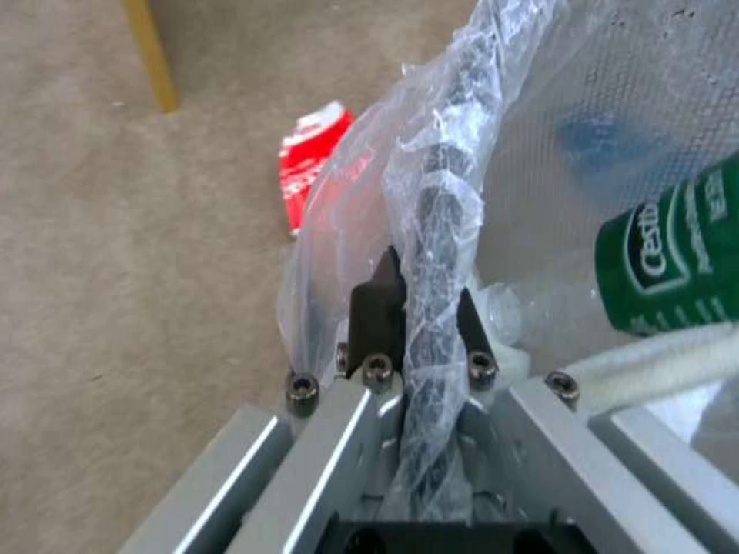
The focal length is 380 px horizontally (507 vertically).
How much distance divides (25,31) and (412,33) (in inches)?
24.86

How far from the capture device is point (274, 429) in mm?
83

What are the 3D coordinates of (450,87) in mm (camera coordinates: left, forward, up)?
(-24, 107, 41)

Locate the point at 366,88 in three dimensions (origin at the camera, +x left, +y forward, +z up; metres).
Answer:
(0.002, 0.619, 0.238)

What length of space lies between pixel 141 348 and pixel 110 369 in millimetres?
35

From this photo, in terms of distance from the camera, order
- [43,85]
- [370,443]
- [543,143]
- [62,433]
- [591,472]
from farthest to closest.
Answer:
[43,85], [62,433], [543,143], [370,443], [591,472]

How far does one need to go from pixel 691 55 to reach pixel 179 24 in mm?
706

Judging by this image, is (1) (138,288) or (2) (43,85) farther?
(2) (43,85)

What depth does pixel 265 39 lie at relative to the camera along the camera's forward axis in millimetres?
640

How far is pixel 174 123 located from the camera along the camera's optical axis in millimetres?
562

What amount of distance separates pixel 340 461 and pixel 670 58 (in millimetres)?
182

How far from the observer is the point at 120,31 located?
2.033 ft

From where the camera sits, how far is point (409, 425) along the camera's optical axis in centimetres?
9.8

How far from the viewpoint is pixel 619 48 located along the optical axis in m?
0.156

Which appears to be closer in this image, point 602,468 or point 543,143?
point 602,468

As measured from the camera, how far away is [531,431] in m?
0.079

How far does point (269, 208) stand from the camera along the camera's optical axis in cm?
52.5

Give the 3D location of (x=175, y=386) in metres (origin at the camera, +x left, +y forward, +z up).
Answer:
(0.220, 0.432, -0.090)

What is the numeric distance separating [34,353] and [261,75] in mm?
417

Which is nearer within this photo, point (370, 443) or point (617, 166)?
point (370, 443)

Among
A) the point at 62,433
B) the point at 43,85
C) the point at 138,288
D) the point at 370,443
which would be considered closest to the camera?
the point at 370,443

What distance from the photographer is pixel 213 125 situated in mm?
567

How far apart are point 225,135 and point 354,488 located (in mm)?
557
